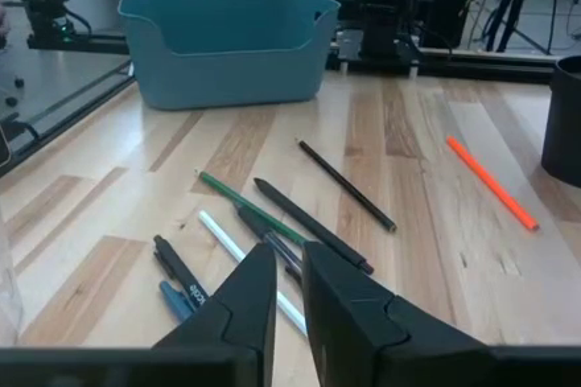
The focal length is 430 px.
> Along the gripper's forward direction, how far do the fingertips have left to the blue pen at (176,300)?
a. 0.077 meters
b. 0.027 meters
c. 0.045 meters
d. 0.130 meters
d
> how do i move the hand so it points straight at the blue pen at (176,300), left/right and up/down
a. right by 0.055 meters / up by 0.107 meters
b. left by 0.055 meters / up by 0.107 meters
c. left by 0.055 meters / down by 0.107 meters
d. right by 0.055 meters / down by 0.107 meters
c
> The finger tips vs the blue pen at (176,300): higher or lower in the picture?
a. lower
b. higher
b
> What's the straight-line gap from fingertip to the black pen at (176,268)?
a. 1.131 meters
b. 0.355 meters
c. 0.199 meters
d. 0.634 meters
c
